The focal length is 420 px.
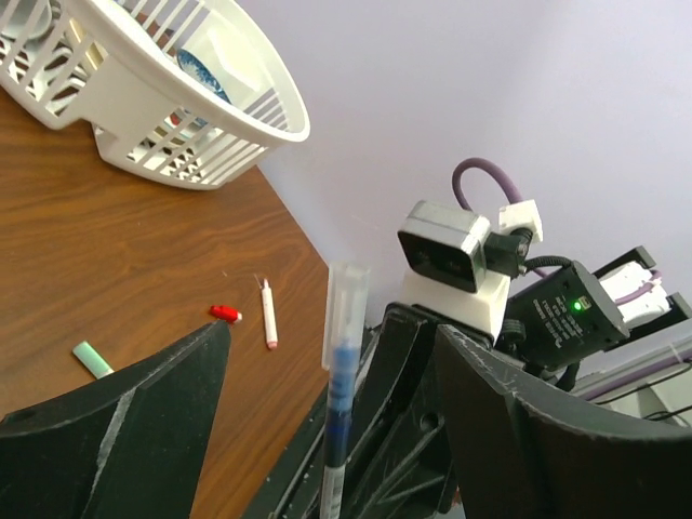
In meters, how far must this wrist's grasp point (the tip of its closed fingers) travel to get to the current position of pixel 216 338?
0.038

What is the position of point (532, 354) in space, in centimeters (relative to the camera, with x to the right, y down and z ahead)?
(11.5, 5.8, 26.8)

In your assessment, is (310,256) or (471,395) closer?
(471,395)

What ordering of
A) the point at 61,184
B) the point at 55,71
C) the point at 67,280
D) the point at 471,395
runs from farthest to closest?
1. the point at 55,71
2. the point at 61,184
3. the point at 67,280
4. the point at 471,395

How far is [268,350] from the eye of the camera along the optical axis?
0.537m

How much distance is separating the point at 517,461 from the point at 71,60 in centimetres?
48.2

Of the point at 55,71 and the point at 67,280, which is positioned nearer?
the point at 67,280

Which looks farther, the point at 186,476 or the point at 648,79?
the point at 648,79

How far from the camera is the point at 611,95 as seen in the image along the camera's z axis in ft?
2.133

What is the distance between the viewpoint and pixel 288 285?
66.1cm

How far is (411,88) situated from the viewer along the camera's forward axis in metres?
0.744

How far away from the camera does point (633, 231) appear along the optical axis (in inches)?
27.20

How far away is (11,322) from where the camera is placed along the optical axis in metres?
0.313

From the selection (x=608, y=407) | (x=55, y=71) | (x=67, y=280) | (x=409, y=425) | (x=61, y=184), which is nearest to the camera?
(x=409, y=425)

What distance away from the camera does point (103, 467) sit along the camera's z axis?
2.85 inches

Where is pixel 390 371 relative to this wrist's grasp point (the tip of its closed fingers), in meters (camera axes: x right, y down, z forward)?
(0.028, 0.032, 0.070)

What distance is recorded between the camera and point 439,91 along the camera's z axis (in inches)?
28.75

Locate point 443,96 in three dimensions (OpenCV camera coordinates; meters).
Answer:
(0.158, -0.289, 0.730)

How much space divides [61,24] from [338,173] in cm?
50.9

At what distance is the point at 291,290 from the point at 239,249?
10.6 centimetres

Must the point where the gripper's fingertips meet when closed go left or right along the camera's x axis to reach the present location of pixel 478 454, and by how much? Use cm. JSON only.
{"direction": "right", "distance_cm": 3.7}

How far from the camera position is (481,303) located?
0.727 ft

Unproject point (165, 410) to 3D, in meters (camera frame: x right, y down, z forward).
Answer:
(-0.043, 0.034, 0.097)

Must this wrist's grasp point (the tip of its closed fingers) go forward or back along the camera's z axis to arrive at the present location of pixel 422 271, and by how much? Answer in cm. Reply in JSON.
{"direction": "forward", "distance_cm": 8.8}

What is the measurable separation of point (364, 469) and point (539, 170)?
652mm

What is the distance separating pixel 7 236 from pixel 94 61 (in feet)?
0.739

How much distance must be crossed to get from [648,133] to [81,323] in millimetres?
791
